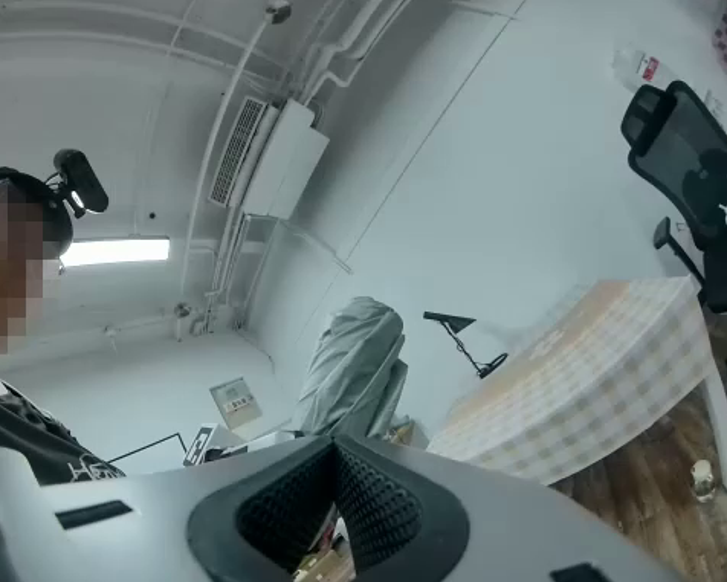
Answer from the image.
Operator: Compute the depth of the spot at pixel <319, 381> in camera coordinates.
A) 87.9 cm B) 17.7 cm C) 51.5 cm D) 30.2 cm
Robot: B
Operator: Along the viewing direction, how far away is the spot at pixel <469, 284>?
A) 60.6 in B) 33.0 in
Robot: A
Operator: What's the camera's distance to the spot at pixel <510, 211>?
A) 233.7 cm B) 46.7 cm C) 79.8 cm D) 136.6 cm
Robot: D
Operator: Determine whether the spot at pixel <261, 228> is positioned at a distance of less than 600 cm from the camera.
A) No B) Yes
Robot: B
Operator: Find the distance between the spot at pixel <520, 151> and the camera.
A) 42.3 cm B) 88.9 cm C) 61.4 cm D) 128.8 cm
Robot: D
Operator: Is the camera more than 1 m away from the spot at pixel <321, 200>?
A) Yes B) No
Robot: A
